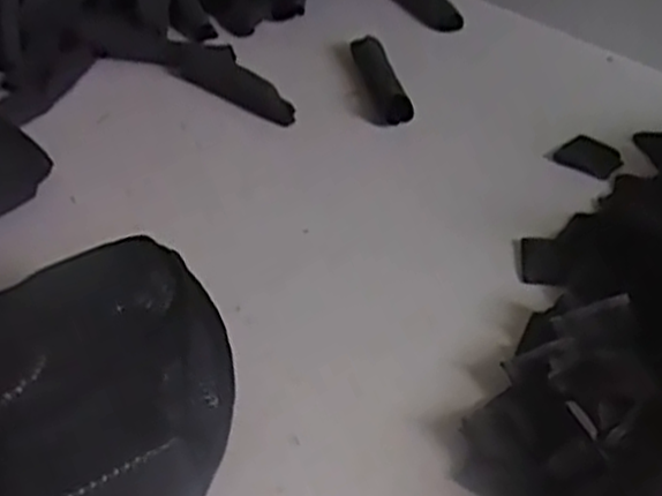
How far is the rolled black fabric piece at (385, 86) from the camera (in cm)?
86.0
